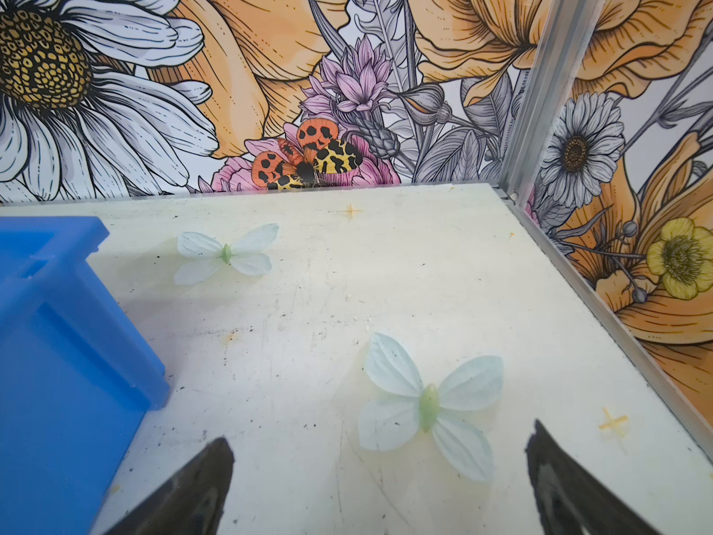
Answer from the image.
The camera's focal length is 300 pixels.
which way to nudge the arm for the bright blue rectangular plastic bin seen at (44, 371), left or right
left
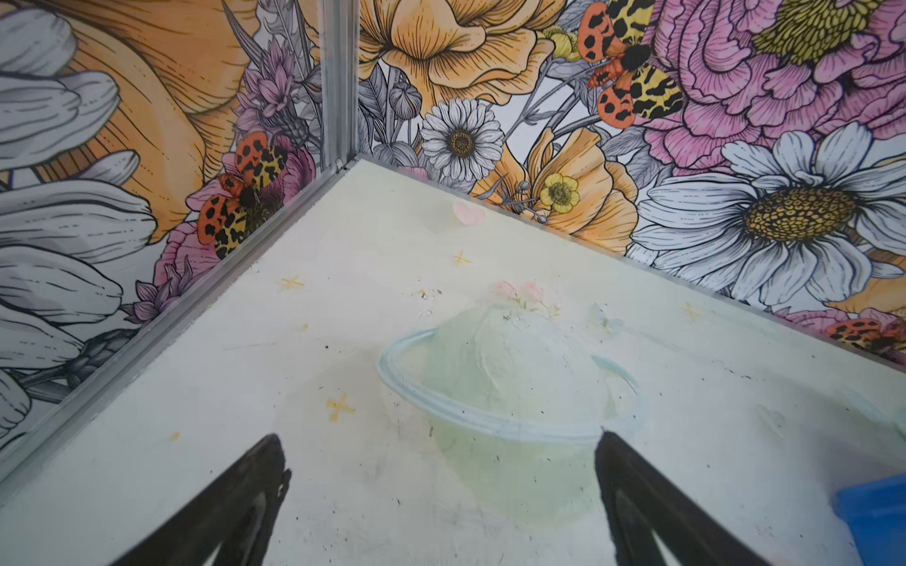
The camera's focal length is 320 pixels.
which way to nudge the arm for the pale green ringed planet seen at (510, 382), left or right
right
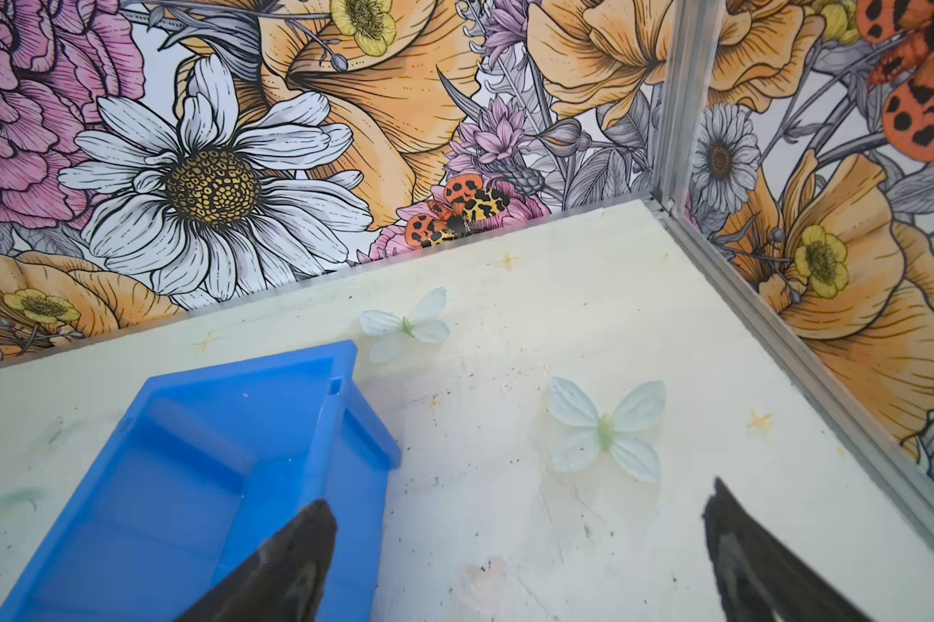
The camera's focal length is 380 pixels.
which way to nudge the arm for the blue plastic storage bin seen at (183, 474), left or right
left
